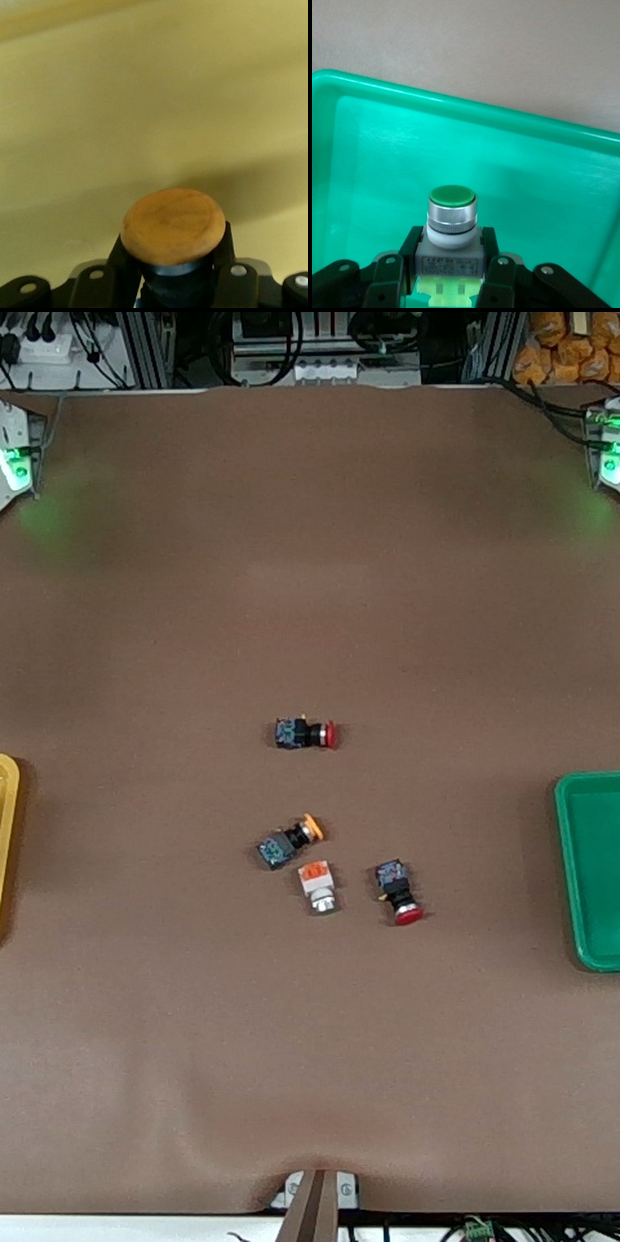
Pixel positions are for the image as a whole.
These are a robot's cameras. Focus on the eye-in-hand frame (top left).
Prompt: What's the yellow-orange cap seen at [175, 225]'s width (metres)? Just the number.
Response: 0.038

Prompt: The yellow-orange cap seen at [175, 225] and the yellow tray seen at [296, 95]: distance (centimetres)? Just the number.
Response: 6.9

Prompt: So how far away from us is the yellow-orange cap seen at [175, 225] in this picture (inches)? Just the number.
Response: 5.2

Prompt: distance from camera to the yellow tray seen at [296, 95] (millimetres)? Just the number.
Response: 151

